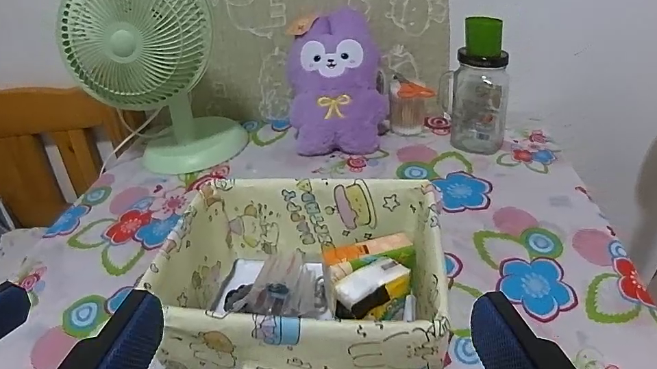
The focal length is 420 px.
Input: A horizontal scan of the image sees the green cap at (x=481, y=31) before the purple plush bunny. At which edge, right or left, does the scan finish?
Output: Left
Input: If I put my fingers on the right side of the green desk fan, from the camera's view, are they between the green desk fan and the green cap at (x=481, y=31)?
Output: Yes
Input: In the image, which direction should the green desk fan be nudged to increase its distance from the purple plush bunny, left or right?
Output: Left
